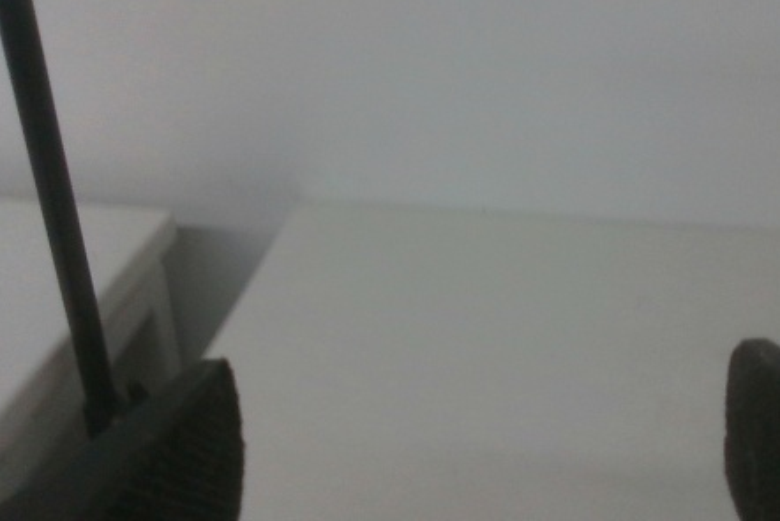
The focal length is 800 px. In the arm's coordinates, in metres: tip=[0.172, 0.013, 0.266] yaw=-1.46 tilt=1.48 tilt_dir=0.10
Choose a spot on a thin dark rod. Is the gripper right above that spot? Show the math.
Thin dark rod: at (45, 151)
Spot straight below the gripper: below the picture
Offset right in the picture: about -0.235 m
Offset up in the picture: about 0.325 m
Picture right, in the arm's axes = (cos(yaw), sin(yaw)) = (cos(-1.46), sin(-1.46)) = (0.111, -0.994)
Picture up, in the arm's axes = (-sin(yaw), cos(yaw)) = (0.994, 0.111)
Move = offset right * picture right + offset up * picture up = -0.235 * (0.111, -0.994) + 0.325 * (0.994, 0.111) = (0.297, 0.270) m
Goal = tip + move = (0.172, 0.013) + (0.297, 0.270) = (0.469, 0.283) m
Length of the move = sqrt(0.297^2 + 0.270^2) = 0.401 m
Lined up (within 0.02 m)? 0.401 >= 0.02, so no
